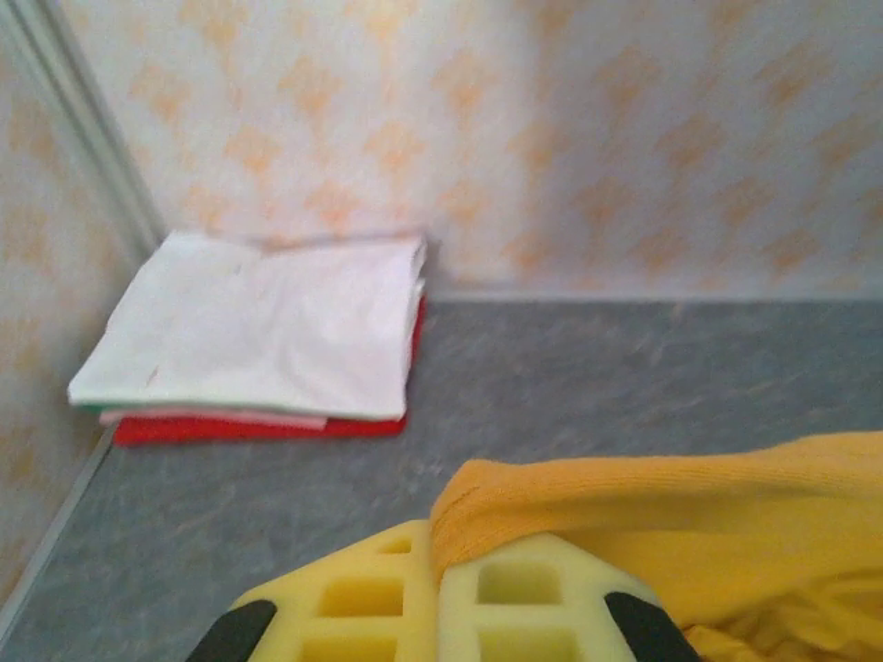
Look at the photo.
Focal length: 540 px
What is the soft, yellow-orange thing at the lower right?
It is a piece of yellow-orange fabric, possibly a garment, held at the gripper.
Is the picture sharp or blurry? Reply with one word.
Blurry
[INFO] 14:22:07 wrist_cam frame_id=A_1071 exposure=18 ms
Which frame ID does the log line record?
The log line records frame ID A_1071.
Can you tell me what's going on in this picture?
A yellow gripper is holding a yellow-orange cloth over a grey surface, with a stack of folded fabric in the corner beside patterned walls.
To pick up the folded white t-shirt at pixel (262,324), how wide is it across? No need to be exact. Tell me briefly.
Maybe 12 in.
